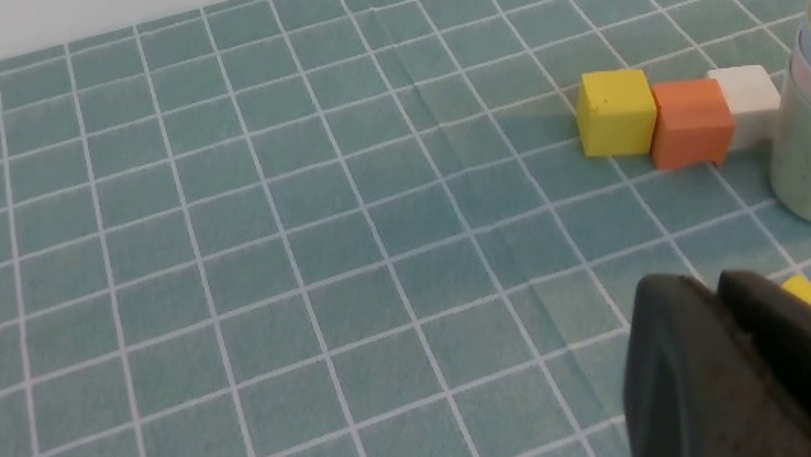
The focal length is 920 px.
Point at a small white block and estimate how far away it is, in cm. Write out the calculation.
Location: (749, 90)
Opposite edges: (738, 67), (761, 140)
Apparent span = sqrt((761 - 738)**2 + (140 - 67)**2) = 77 px
Actual span ~ 4.3 cm
Depth = focal length * actual span / apparent span = 920 * 4.3 / 77 = 51.4 cm
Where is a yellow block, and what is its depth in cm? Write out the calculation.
Location: (617, 108)
Opposite edges: (616, 70), (616, 154)
Apparent span = 154 - 70 = 84 px
Actual span ~ 4.8 cm
Depth = focal length * actual span / apparent span = 920 * 4.8 / 84 = 52.6 cm
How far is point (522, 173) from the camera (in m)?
0.532
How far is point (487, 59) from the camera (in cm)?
60.3
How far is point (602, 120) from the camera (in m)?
0.516
